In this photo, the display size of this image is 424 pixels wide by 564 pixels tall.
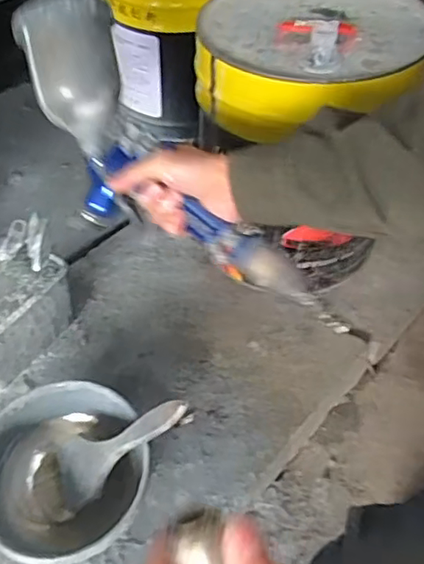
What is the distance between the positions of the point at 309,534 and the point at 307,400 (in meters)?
0.14

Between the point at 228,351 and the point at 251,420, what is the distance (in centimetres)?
9.4

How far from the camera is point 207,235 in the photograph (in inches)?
19.85

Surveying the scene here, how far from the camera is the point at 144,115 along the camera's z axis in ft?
2.99

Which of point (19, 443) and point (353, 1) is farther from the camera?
point (353, 1)

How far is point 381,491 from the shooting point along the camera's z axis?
0.71 metres

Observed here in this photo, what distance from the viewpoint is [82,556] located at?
516 mm

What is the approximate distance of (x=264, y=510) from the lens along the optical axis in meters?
0.68

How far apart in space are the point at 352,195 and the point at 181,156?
0.489 ft

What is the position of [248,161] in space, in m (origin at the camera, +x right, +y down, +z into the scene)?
(0.028, -0.102, 0.462)

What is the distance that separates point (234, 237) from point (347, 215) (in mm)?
97

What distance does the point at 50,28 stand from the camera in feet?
1.63

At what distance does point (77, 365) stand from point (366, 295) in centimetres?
40.7

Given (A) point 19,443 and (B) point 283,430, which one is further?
(B) point 283,430

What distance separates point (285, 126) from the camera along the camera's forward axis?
593mm

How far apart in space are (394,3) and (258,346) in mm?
446

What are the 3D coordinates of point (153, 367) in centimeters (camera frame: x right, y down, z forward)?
(-7.7, 10.2, 71.2)

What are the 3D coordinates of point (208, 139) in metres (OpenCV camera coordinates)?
(-0.007, -0.190, 0.722)

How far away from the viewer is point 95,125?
53.9 cm

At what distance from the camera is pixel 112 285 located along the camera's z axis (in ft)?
2.62
